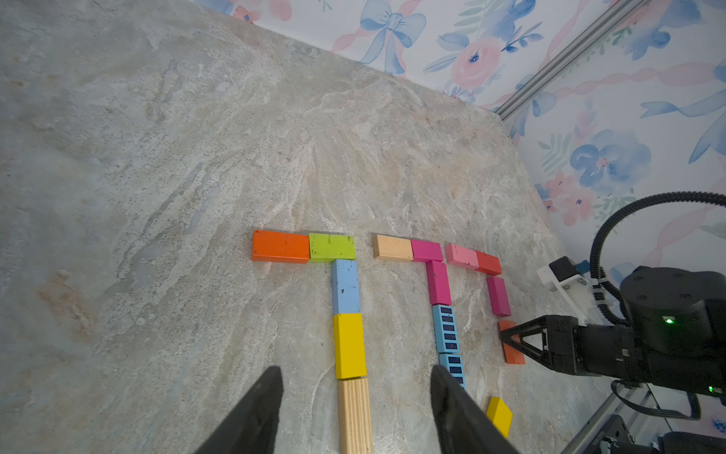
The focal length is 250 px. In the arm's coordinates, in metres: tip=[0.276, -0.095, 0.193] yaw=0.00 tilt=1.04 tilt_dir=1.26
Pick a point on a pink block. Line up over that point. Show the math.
Pink block: pixel (461, 255)
Going straight down, the gripper lands at: (266, 377)
Gap right in the picture ≈ 0.284 m
Gap up in the picture ≈ 0.167 m
Picture right, in the arm's axes = (cos(yaw), sin(yaw)) = (cos(0.00), sin(0.00)) = (1.000, 0.000)
Picture up, in the arm's axes = (-sin(yaw), cos(yaw)) = (0.000, 1.000)
Move = gap right × picture right + gap up × picture up = 0.284 × (1.000, 0.000) + 0.167 × (0.000, 1.000) = (0.284, 0.167) m
Goal = tip + move = (0.276, -0.095) + (0.284, 0.167) = (0.560, 0.072) m
Length of the move = √(0.284² + 0.167²) = 0.329 m
Lined up already (within 0.02 m)? 0.329 ≥ 0.02, so no
